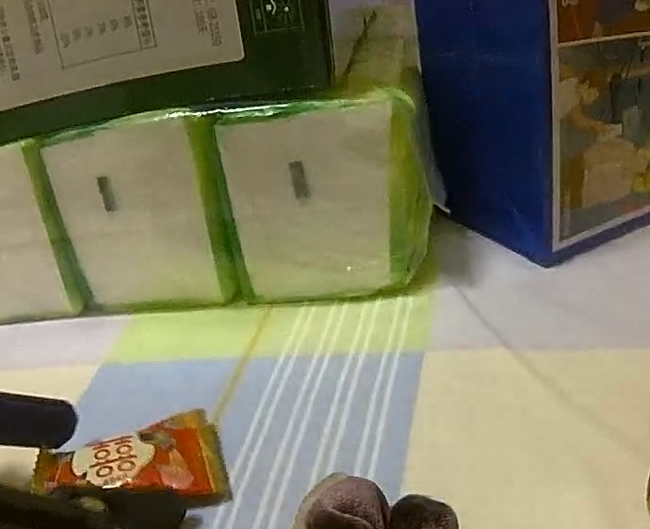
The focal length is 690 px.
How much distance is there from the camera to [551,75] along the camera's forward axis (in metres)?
0.287

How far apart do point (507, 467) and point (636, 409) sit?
57mm

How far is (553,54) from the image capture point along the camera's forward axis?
0.929 feet

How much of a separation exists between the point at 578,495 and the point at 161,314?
0.704ft

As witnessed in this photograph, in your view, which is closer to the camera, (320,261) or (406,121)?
(406,121)

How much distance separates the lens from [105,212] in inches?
12.62

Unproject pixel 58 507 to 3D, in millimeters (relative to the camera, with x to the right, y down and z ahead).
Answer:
(-66, 56, 156)

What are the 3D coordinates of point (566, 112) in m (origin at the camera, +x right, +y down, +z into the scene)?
(0.105, -0.071, 0.298)

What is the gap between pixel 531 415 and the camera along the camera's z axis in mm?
241

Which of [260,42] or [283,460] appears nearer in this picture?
[283,460]

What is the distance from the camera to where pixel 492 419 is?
9.56 inches

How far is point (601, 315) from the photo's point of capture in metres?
0.290

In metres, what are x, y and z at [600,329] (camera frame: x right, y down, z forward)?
(0.115, 0.024, 0.281)

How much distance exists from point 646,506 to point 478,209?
0.194 m

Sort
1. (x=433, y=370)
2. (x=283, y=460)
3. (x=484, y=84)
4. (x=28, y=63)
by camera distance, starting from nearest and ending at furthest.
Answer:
(x=283, y=460) < (x=433, y=370) < (x=28, y=63) < (x=484, y=84)

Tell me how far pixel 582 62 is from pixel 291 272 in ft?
0.530

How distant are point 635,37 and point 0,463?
13.33 inches

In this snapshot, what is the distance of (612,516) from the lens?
0.195 metres

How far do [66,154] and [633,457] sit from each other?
0.874 ft

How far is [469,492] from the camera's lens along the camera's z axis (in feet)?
0.701

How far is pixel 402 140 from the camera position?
289 mm

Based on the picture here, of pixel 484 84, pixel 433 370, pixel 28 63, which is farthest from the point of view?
pixel 484 84
